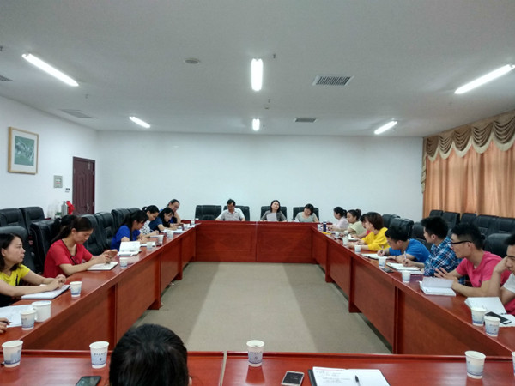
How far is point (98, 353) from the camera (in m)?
1.52
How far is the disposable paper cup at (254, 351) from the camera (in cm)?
155.0
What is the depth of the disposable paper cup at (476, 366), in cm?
148.4
